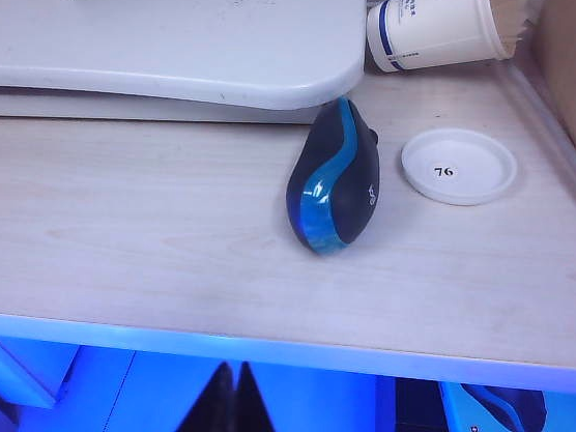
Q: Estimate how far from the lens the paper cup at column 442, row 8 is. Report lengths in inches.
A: Roughly 12.8 in.
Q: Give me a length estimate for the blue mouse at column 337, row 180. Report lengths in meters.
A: Around 0.081 m long.
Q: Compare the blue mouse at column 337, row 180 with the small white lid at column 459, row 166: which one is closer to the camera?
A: The blue mouse is in front.
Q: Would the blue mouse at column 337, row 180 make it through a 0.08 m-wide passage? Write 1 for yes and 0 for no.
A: 1
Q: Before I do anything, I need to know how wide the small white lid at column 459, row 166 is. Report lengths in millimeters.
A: Best guess: 70 mm.
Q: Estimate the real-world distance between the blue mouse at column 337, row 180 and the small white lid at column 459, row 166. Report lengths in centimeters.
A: I get 11.2 cm.
